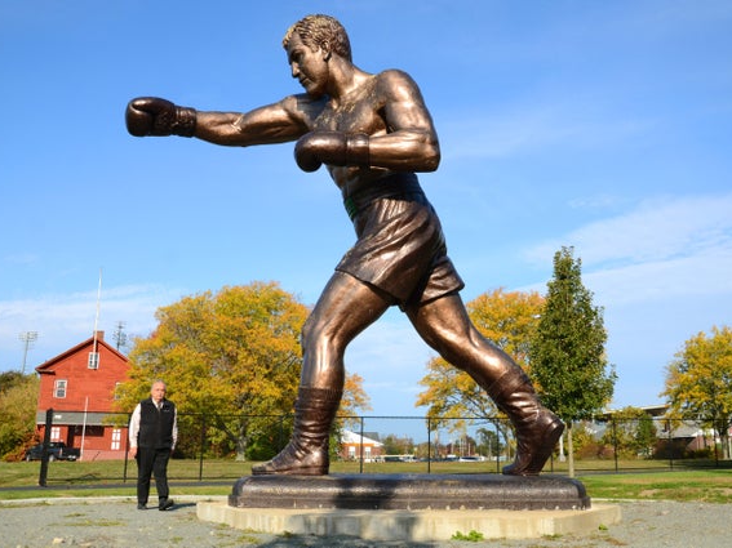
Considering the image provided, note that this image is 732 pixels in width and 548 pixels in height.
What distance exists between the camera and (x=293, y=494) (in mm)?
4644

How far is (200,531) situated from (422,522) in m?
1.39

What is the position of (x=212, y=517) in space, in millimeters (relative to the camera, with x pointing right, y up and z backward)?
(-1068, -1696, -5023)

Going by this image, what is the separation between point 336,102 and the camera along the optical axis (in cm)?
526

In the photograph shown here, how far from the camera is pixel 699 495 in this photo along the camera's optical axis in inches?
322

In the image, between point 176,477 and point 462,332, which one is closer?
point 462,332

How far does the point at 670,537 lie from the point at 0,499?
699 cm

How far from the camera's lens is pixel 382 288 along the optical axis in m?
4.85

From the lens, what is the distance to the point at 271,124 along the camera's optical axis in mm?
5626

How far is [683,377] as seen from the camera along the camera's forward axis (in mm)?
39983

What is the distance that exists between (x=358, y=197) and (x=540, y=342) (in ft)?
55.9

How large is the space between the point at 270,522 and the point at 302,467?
0.54 m

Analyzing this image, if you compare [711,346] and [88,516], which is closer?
[88,516]

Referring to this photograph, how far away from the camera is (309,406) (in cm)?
476

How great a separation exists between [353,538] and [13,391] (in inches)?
1754

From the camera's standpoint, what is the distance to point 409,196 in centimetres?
507

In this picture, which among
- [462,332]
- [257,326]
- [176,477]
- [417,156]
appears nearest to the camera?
[417,156]

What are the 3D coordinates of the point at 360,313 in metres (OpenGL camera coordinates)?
(-0.03, -0.27, -4.88)

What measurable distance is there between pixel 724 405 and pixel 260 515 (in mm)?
39503

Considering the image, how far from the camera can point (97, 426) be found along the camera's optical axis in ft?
161

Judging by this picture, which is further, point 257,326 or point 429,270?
point 257,326

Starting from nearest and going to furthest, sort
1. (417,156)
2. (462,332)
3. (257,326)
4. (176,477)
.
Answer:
(417,156)
(462,332)
(176,477)
(257,326)

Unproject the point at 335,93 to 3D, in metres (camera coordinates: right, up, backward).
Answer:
(-0.23, 1.32, -5.25)
